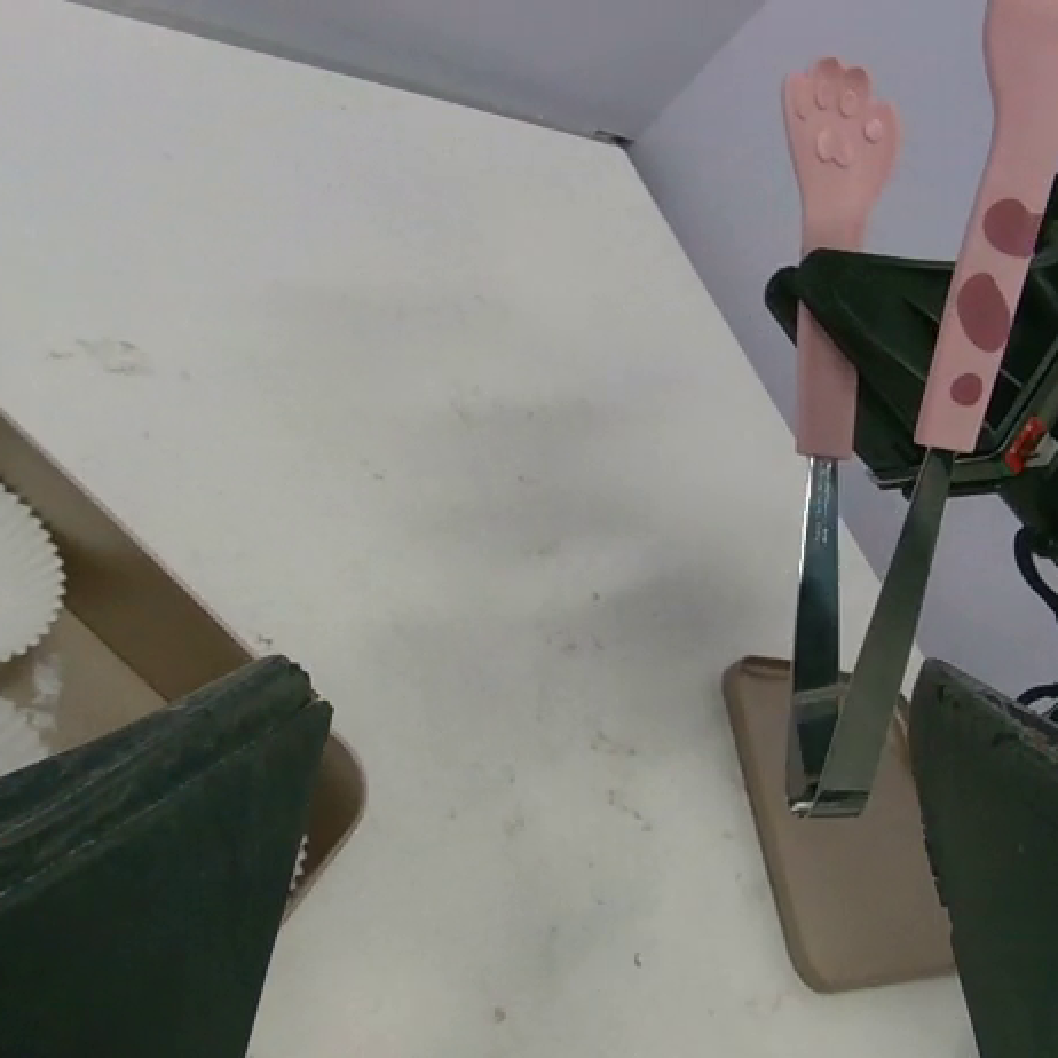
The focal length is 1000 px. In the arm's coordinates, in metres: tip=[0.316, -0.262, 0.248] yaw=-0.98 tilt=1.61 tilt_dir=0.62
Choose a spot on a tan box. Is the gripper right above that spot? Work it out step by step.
Tan box: pixel (140, 646)
Where the gripper would land: (70, 1025)
Offset right in the picture ≈ -0.025 m (measured in the arm's xy plane; from this camera angle, the point appears right of the landing spot)
Offset up in the picture ≈ 0.111 m
Picture right, in the arm's axes = (cos(yaw), sin(yaw)) = (cos(-0.98), sin(-0.98)) = (0.557, -0.830)
Picture up, in the arm's axes = (-sin(yaw), cos(yaw)) = (0.830, 0.557)
Move = offset right × picture right + offset up × picture up = -0.025 × (0.557, -0.830) + 0.111 × (0.830, 0.557) = (0.078, 0.083) m
New position = tip + move = (0.316, -0.262) + (0.078, 0.083) = (0.394, -0.179) m
Distance to move = √(0.078² + 0.083²) = 0.114 m
Lined up (within 0.02 m)? 0.114 ≥ 0.02, so no
